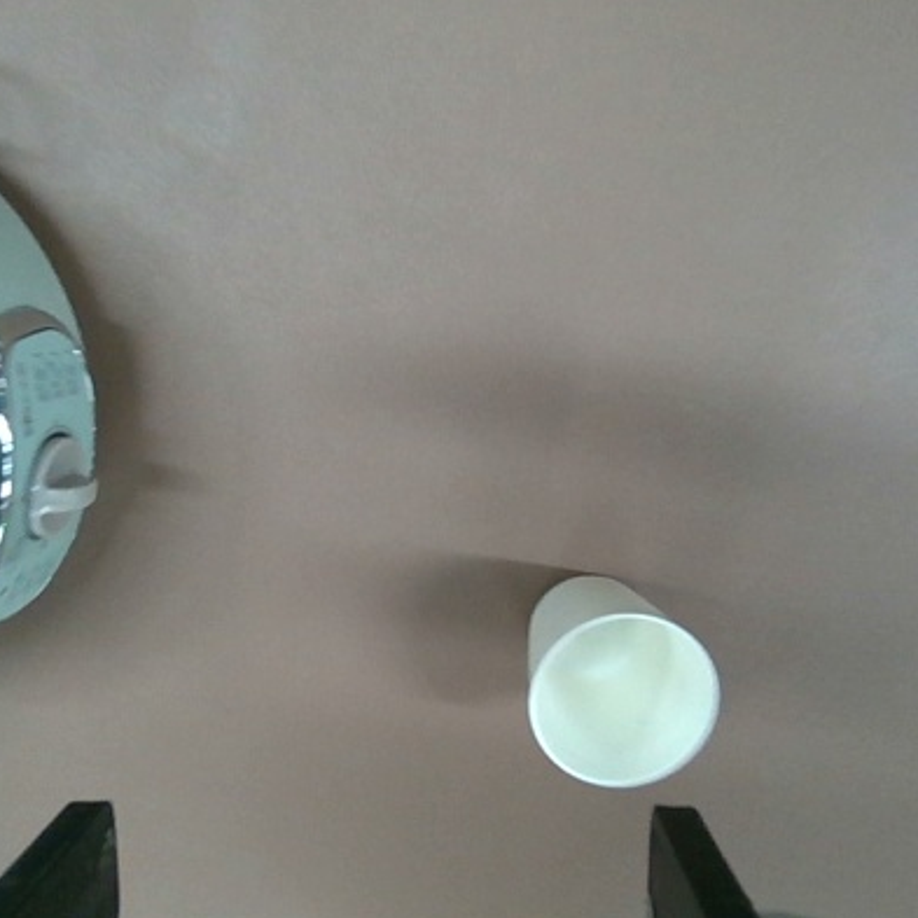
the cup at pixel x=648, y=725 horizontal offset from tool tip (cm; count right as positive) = +10
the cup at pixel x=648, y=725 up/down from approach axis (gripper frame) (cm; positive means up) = -5
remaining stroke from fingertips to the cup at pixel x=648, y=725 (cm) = 21
